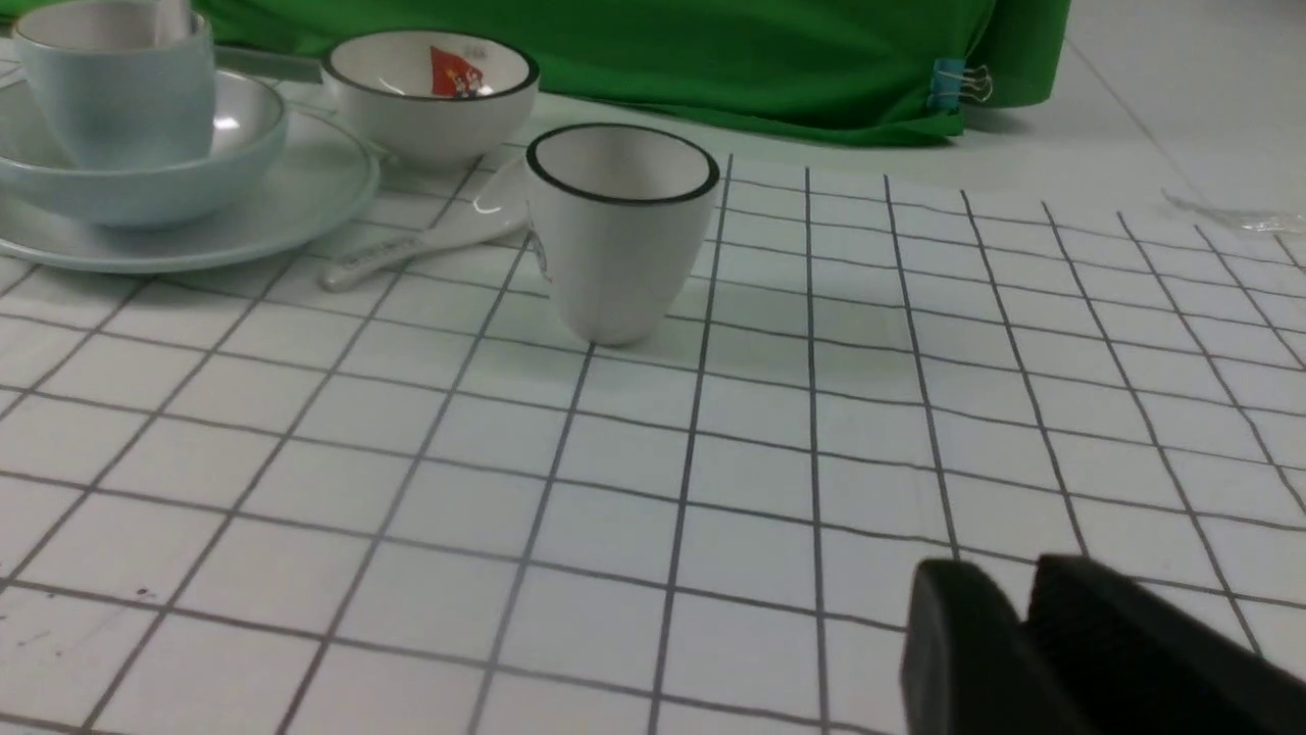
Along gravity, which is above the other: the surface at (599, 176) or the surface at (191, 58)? surface at (191, 58)
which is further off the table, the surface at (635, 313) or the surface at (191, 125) surface at (191, 125)
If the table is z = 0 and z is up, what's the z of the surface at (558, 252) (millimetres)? 50
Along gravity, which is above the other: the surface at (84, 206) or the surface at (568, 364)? surface at (84, 206)
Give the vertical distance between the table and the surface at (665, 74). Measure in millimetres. 23
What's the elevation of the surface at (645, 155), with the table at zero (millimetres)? 70
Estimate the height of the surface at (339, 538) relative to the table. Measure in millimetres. 0
